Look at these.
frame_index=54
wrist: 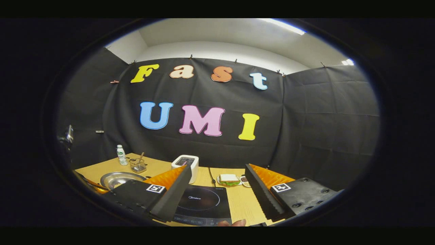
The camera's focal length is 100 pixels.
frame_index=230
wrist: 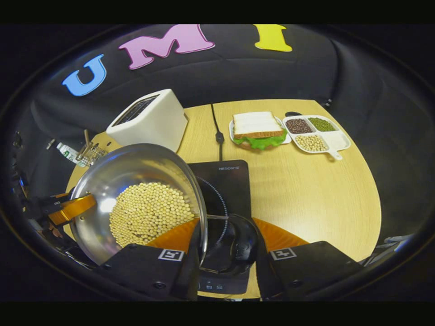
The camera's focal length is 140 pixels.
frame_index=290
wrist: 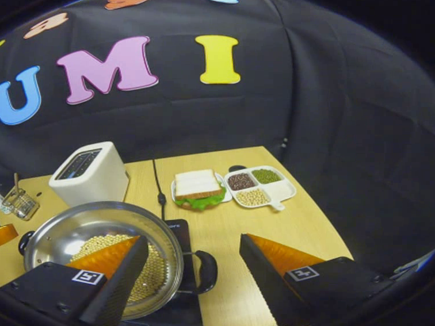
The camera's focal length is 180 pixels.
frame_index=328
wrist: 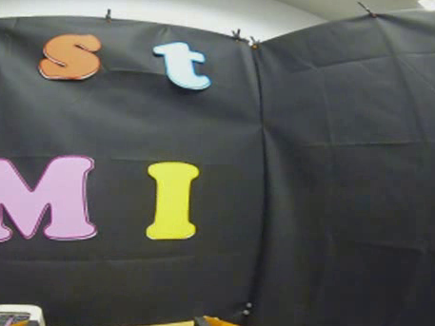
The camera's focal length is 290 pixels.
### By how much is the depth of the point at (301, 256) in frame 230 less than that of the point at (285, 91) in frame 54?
723 millimeters

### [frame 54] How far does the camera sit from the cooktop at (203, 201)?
322 millimeters

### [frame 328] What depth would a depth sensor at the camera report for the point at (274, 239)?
912 millimeters

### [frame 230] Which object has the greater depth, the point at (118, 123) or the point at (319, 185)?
The point at (118, 123)

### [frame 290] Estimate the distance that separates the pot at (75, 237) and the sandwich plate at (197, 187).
262 millimeters

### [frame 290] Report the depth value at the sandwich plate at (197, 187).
343 millimeters

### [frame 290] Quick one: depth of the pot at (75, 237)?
188 millimeters

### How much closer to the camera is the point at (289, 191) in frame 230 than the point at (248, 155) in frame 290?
366 millimeters

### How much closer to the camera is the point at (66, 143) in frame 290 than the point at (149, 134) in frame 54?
271 millimeters

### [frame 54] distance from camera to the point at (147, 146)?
772 millimeters

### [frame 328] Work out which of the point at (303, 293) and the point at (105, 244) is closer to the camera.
The point at (105, 244)

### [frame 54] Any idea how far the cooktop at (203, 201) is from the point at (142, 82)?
1198 millimeters

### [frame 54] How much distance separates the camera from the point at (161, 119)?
762 millimeters

